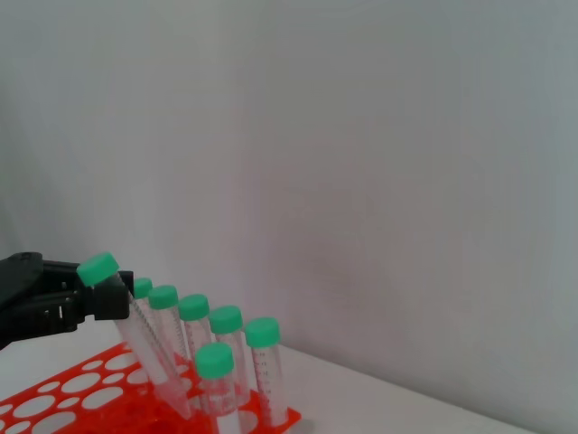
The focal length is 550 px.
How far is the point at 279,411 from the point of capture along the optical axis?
0.380m

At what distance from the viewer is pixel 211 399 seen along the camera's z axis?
0.339 metres

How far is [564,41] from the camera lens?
0.329 metres

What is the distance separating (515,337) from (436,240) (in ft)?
0.300

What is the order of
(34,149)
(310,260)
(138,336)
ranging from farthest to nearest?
(34,149) → (310,260) → (138,336)

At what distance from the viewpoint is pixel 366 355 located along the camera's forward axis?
20.39 inches

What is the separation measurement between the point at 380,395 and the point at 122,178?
1.303 feet

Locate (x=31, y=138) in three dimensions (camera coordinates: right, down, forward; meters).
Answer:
(-0.369, -0.111, 0.772)

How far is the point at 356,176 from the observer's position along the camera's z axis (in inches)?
17.87

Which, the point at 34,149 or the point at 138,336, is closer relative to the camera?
the point at 138,336

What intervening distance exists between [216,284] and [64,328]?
29.6 cm

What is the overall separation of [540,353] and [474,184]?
134 mm

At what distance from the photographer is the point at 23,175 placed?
0.823m

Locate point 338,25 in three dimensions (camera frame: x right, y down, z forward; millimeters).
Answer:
(33, -146, 417)

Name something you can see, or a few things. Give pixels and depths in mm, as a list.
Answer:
- test tube (135, 330): 365 mm

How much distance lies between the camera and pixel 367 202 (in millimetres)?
455

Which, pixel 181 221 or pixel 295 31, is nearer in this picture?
pixel 295 31

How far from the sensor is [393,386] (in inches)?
19.39
